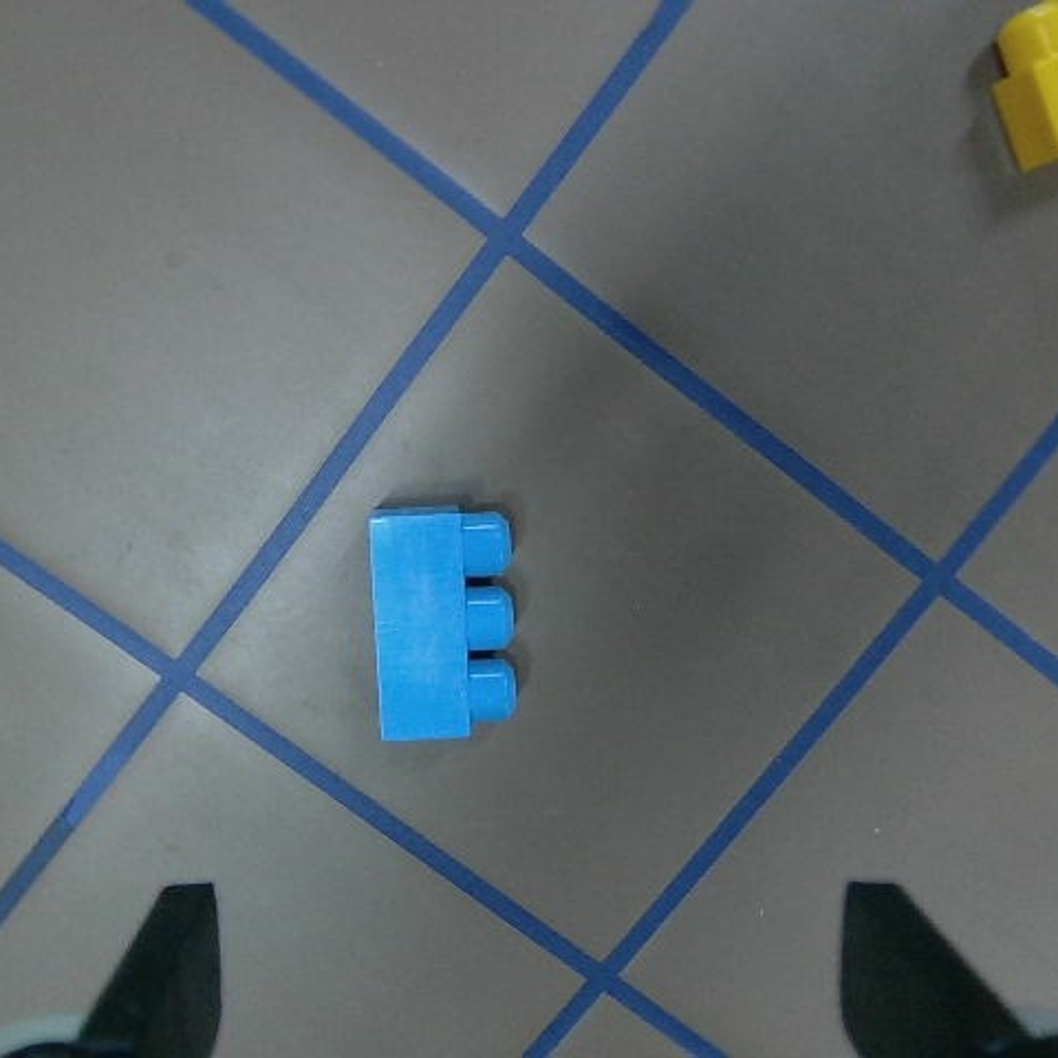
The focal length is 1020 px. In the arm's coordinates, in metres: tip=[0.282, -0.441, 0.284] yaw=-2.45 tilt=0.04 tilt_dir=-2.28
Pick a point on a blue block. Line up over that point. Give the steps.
Blue block: at (435, 618)
Going straight down, the gripper lands at: (470, 605)
Gap right in the image ~ -0.014 m
Gap up in the image ~ -0.005 m
Image right, in the arm's axes = (cos(yaw), sin(yaw)) = (cos(-2.45), sin(-2.45)) = (-0.770, -0.638)
Image up, in the arm's axes = (-sin(yaw), cos(yaw)) = (0.638, -0.770)
Move = gap right * image right + gap up * image up = -0.014 * (-0.770, -0.638) + (-0.005) * (0.638, -0.770) = (0.008, 0.013) m
New position = tip + move = (0.282, -0.441) + (0.008, 0.013) = (0.290, -0.428) m
Distance to move = sqrt(0.008**2 + 0.013**2) = 0.015 m
Lined up before the move (within 0.02 m)? 0.015 < 0.02, so yes
